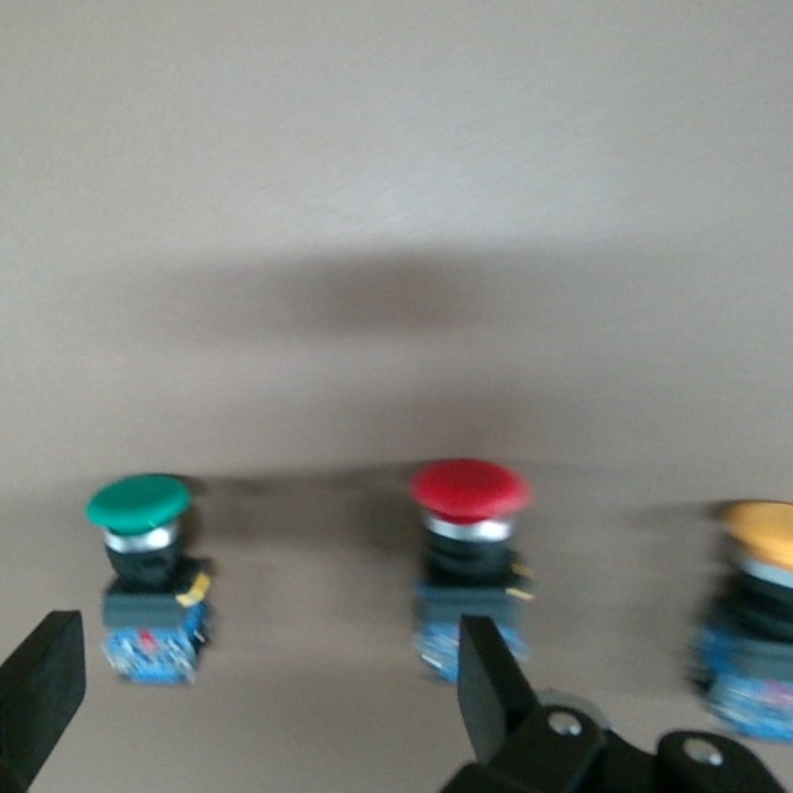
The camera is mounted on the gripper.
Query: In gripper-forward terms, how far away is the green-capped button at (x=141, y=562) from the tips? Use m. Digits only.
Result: 0.078
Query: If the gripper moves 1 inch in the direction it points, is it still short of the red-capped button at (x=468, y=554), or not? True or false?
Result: True
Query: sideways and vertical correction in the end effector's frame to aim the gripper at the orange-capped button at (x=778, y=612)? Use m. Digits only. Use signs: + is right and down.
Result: 0.170, 0.020
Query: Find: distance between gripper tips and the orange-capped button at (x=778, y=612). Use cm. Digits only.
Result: 17.9
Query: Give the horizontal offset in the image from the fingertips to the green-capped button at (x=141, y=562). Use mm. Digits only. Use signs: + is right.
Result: -56
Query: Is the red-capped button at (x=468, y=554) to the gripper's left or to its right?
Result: right
